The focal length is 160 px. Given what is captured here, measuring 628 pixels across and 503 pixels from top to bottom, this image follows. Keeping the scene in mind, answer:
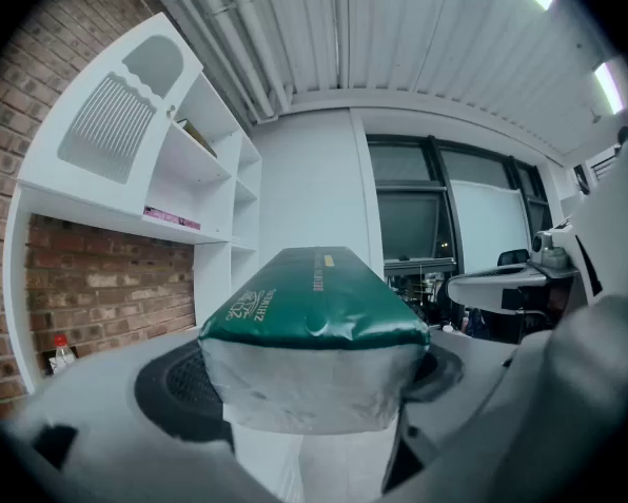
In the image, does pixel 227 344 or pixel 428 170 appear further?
pixel 428 170

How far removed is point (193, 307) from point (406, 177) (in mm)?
2236

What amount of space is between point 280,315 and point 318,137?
1683mm

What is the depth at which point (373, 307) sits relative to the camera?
0.250 ft

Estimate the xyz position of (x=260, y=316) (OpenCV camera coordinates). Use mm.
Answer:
(-26, 32, 73)

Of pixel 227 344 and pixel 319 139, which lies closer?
pixel 227 344

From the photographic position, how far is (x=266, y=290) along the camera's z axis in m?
0.10

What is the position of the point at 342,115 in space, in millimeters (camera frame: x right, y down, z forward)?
(310, -1398, 1324)

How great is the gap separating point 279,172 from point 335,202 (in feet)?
1.95

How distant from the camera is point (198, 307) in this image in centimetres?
66.1

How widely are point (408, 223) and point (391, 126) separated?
3.707ft

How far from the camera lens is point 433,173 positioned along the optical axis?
59.53 inches

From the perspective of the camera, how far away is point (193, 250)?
0.76 metres

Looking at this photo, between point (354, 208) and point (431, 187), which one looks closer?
point (354, 208)

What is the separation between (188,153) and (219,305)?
26.10 inches

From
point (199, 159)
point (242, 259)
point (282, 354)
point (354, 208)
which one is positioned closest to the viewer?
point (282, 354)

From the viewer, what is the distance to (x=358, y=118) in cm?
128.1

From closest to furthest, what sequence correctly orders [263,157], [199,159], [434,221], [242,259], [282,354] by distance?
[282,354], [199,159], [242,259], [263,157], [434,221]

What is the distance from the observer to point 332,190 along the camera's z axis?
4.121 feet

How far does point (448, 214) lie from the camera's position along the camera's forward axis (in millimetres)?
1388

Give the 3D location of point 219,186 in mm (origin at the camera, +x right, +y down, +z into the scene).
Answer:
(-463, -322, 676)

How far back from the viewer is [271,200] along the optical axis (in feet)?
4.34

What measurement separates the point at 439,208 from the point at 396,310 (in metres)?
2.05
